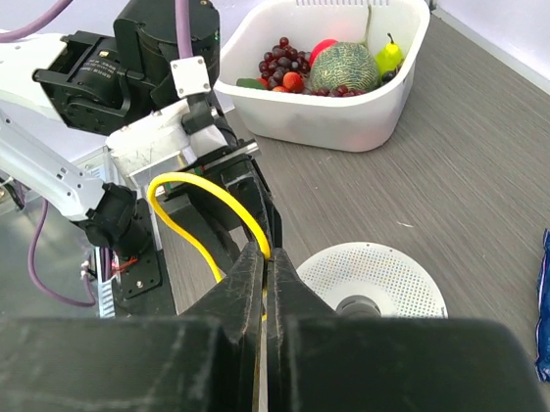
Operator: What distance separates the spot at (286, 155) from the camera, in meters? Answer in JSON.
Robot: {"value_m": 0.71}
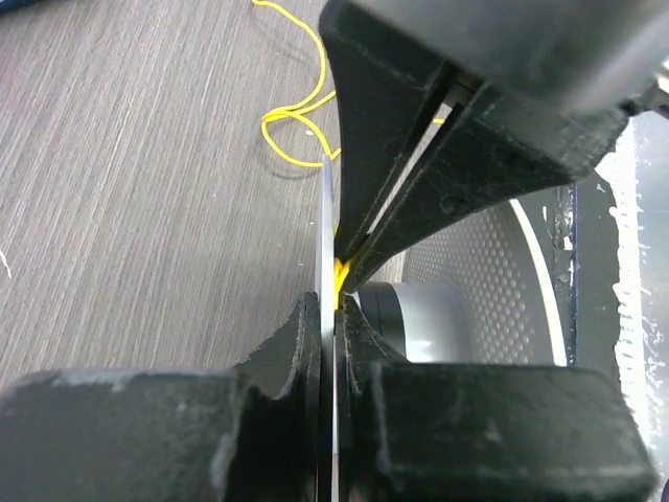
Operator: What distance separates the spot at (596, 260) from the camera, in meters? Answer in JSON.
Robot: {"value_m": 0.36}
